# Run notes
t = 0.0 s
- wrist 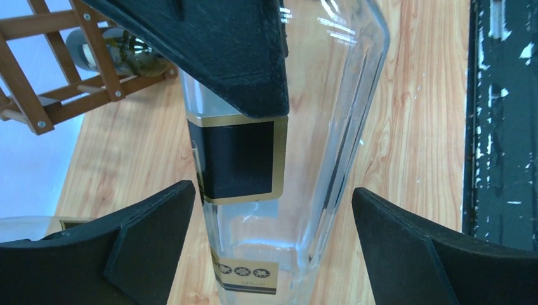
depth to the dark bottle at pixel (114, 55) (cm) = 41
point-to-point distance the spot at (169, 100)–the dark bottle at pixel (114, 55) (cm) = 11
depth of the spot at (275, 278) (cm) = 15
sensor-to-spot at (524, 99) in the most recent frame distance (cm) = 25
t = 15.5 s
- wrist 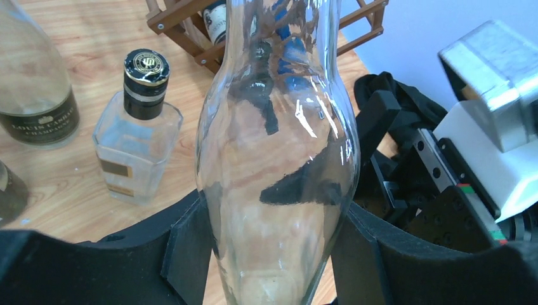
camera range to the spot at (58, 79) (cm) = 29
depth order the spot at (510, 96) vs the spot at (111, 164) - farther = spot at (111, 164)
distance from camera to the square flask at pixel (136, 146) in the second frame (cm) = 24
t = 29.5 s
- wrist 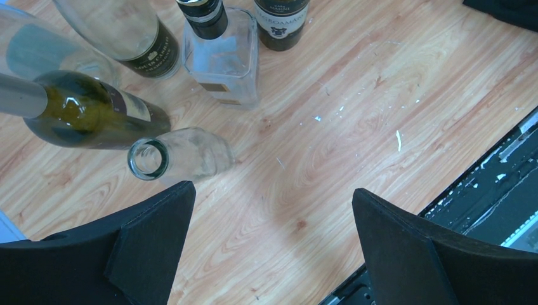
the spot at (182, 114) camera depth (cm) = 44
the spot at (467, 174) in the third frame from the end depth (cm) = 26
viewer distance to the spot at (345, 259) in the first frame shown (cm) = 29
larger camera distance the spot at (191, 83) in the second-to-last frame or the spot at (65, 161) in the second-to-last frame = spot at (191, 83) in the second-to-last frame
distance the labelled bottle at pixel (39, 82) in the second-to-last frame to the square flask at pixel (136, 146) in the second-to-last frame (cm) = 13
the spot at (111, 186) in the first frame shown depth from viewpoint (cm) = 50
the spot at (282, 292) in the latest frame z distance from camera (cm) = 44
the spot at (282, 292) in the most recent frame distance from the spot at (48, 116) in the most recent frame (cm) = 39
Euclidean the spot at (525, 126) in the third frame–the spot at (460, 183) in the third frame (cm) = 14
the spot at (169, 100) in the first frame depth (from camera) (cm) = 48
